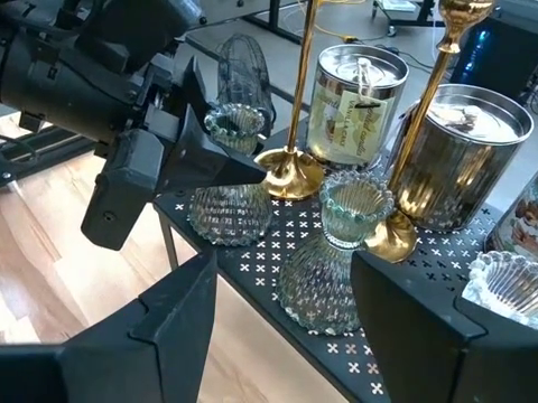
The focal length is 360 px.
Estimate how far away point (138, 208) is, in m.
0.161
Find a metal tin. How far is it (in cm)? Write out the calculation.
Position in the image: (362, 73)
Opposite edges: (313, 100), (393, 113)
Size in the image = √((393 - 313)² + (113 - 100)²) = 81 px
Physical size ≈ 6.6 cm
Distance from the camera = focal length · physical size / size in the image = 360 · 6.6 / 81 = 29.3 cm
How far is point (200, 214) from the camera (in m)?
0.293
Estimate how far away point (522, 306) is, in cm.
15.9
